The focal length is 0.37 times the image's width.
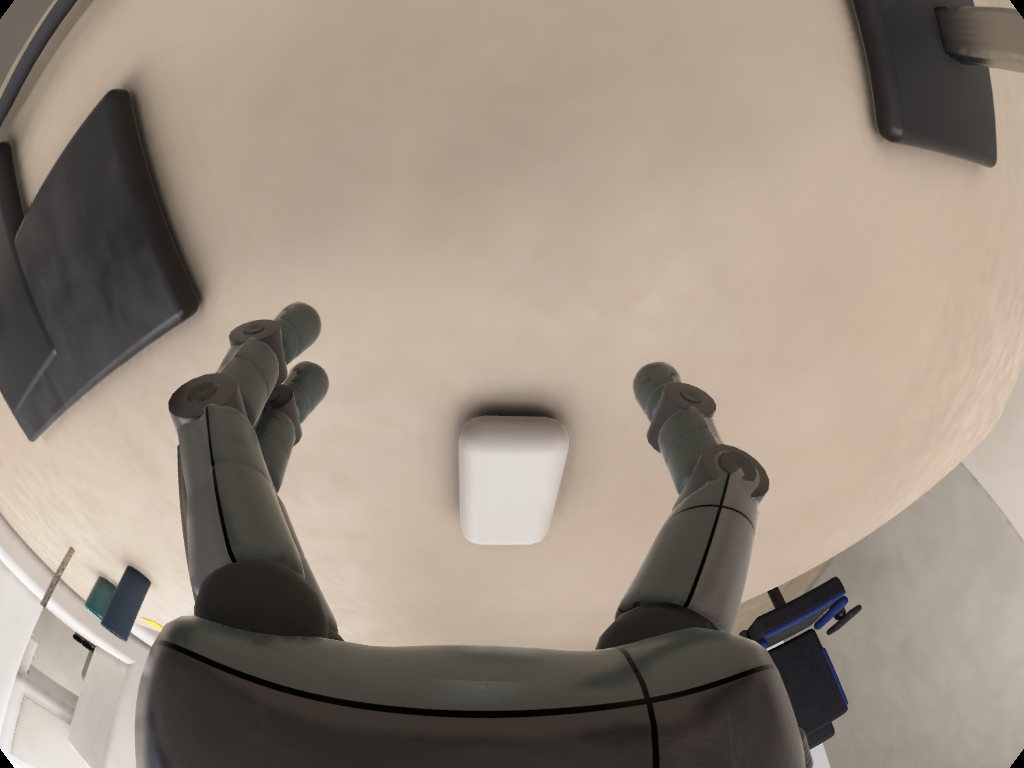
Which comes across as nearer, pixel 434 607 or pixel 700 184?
pixel 700 184

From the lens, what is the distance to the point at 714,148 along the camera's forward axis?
148 mm

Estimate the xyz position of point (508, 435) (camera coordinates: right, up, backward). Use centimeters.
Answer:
(-0.2, -2.8, -20.5)

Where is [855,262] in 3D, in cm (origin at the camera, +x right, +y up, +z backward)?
(24.5, 8.7, -18.1)

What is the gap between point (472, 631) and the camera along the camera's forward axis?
411 mm

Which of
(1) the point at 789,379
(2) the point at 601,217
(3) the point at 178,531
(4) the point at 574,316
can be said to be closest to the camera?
(2) the point at 601,217

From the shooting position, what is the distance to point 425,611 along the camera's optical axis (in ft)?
1.219

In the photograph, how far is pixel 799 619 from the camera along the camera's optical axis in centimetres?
122.4

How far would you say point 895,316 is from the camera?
8.12 inches

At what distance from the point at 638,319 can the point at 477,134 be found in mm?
127

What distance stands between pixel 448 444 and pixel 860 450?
44.1 cm

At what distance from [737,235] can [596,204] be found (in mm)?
86

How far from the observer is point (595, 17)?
0.370 feet

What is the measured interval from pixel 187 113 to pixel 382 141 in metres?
0.123

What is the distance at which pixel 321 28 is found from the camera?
10.4cm

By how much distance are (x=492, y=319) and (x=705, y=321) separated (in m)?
0.125

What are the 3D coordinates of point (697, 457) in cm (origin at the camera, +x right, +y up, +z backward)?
(4.7, -1.9, -8.8)

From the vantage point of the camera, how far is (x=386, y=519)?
0.902 ft

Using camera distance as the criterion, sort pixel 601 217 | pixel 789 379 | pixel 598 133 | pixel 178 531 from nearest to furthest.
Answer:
1. pixel 598 133
2. pixel 601 217
3. pixel 789 379
4. pixel 178 531

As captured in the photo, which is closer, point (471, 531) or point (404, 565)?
point (471, 531)

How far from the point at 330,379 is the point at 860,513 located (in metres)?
0.706

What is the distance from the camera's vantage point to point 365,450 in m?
0.236

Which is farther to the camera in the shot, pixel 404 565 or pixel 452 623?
pixel 452 623
